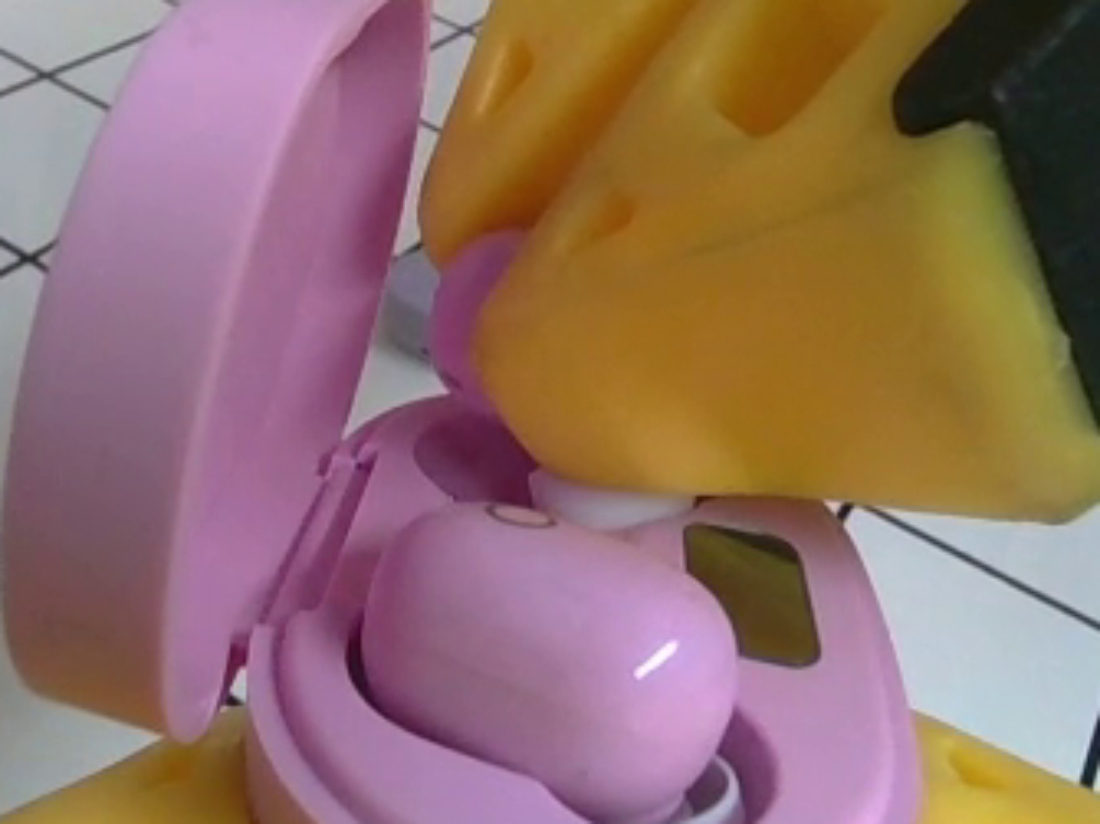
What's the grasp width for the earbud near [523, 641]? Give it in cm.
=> Best guess: 1.3 cm.
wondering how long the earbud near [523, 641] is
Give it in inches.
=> Roughly 0.8 in.
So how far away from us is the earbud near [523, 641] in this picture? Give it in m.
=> Its depth is about 0.066 m.
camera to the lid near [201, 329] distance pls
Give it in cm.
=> It's roughly 5.4 cm from the lens.
